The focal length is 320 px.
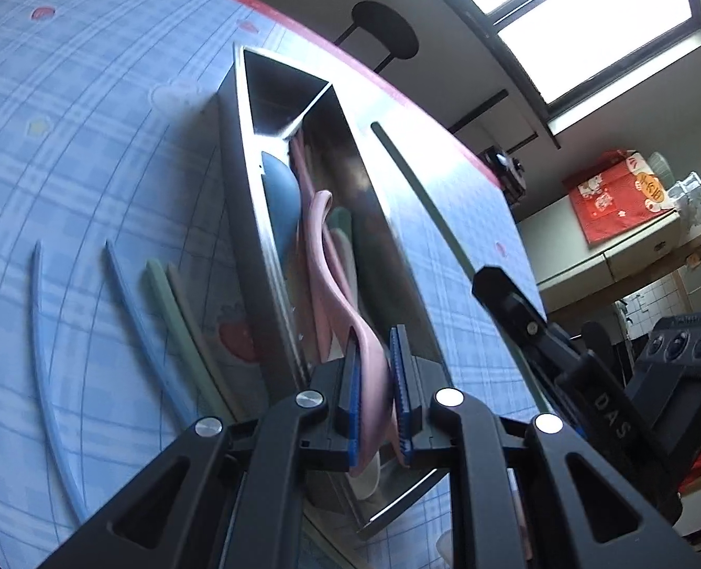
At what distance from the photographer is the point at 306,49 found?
1.000 ft

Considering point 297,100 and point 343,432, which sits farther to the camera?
point 297,100

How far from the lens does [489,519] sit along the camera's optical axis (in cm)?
4.2

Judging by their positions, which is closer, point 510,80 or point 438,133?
point 438,133

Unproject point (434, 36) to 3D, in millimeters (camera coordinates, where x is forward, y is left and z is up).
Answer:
(898, -292, 903)

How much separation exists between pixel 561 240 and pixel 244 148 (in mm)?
1826

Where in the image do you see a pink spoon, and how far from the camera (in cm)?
(321, 257), 14.4 cm

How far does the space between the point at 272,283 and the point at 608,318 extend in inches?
146.20

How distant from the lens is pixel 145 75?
0.15m

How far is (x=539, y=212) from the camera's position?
64.42 inches

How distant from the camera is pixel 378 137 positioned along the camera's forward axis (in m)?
0.32

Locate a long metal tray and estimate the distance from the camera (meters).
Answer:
(238, 143), 0.150 meters

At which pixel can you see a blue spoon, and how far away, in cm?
(281, 195), 16.1 cm

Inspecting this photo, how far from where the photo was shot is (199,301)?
13.9cm

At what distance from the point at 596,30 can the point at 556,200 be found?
3.688 feet

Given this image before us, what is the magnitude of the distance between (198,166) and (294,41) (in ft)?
0.83

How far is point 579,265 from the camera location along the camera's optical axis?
139.6cm

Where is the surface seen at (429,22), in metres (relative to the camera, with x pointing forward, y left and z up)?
(0.841, -0.264, 0.926)

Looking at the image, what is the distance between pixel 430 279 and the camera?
0.28 metres

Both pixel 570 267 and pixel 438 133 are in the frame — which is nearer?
pixel 438 133
